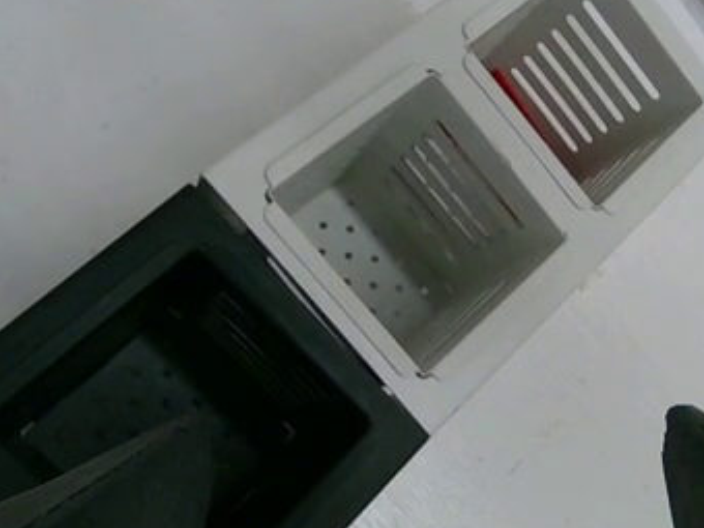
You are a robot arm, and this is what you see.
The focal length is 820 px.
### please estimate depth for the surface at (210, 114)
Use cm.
39.4 cm

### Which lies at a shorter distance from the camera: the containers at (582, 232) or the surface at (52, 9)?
the containers at (582, 232)

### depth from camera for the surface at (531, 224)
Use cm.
29.5 cm

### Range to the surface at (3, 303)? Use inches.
13.9 in

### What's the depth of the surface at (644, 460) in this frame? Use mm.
421 mm

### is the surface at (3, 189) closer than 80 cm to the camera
yes

